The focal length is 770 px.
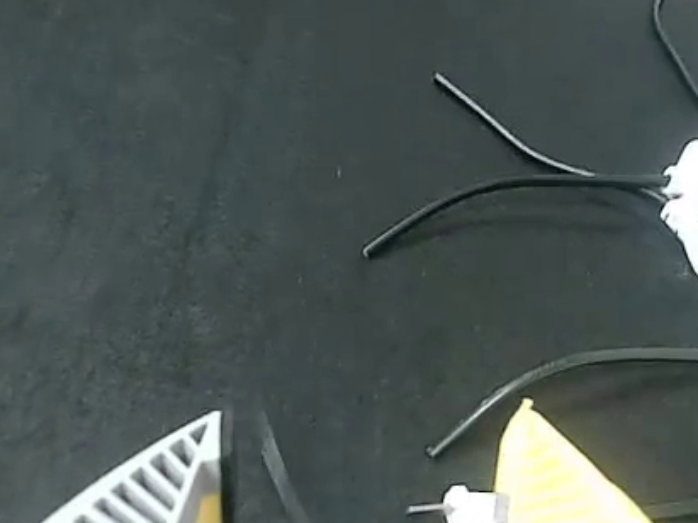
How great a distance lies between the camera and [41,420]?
243 mm

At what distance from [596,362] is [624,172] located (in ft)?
0.33

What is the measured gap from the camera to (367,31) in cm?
38.8

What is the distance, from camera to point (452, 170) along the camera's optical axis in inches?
13.15

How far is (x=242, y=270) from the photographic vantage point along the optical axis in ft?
0.95

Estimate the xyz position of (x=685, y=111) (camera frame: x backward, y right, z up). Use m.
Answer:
(-0.372, 0.151, 0.068)

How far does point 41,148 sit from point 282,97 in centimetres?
10.8

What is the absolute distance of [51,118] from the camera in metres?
0.33

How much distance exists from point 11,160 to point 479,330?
201 millimetres

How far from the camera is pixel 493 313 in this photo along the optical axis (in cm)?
28.9

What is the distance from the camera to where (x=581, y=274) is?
306 mm

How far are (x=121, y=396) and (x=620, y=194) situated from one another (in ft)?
0.71

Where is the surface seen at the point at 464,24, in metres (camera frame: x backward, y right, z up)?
(-0.399, 0.057, 0.117)

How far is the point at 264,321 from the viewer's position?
276 mm

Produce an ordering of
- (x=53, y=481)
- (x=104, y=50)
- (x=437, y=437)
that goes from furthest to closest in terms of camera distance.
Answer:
(x=104, y=50) > (x=437, y=437) > (x=53, y=481)

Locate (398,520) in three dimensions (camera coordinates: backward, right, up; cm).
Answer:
(-23.7, 1.5, -7.9)

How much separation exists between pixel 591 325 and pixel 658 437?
46 millimetres

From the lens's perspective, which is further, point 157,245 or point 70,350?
point 157,245

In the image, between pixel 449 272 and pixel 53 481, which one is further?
pixel 449 272

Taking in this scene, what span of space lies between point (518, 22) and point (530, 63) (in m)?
0.03

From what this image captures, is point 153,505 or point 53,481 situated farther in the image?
point 53,481

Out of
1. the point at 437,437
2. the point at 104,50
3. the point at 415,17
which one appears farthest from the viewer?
the point at 415,17

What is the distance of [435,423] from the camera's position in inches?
10.19
